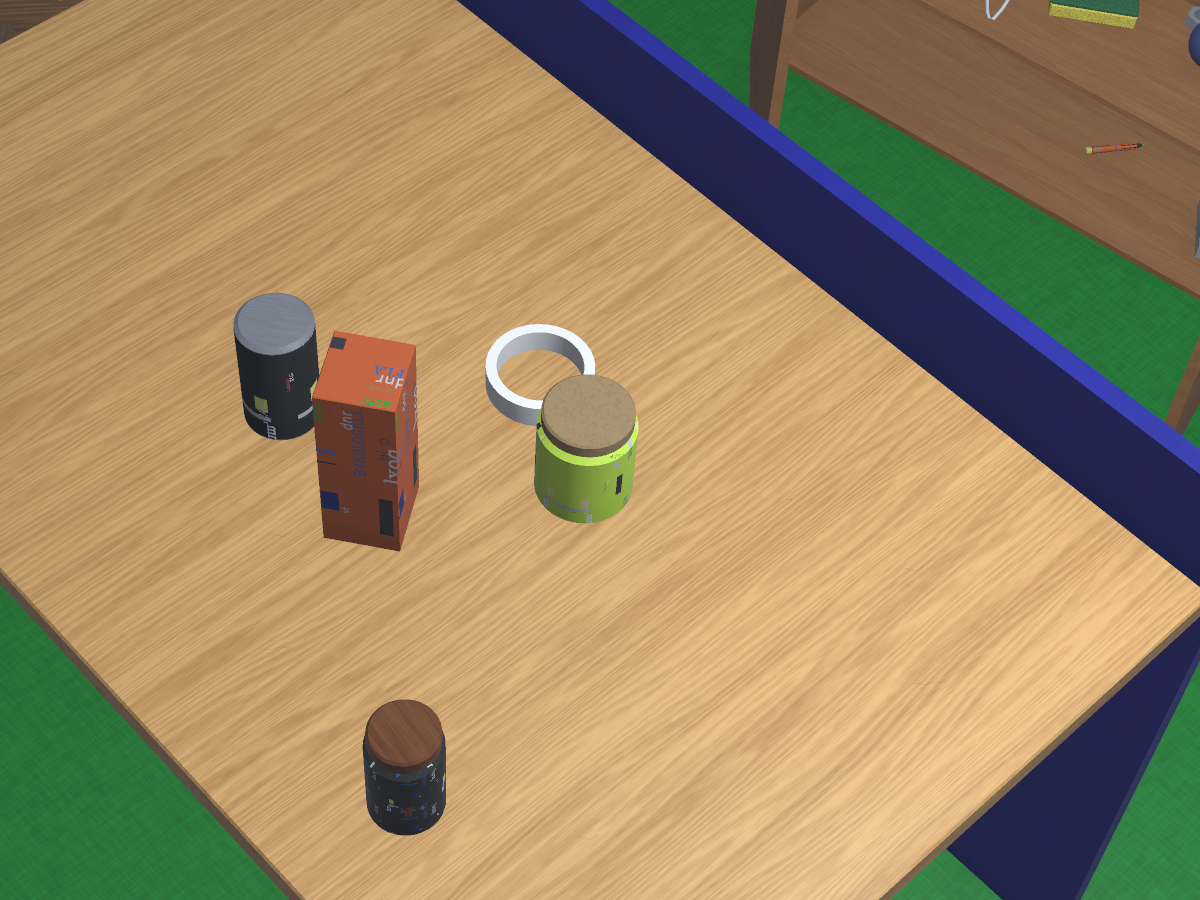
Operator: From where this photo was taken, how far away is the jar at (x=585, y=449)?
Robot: 1.8 m
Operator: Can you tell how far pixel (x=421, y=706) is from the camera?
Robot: 1.6 m
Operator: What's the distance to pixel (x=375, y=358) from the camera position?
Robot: 1.7 m
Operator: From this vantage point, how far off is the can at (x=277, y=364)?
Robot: 1.8 m
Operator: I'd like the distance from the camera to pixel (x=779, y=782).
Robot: 1.7 m
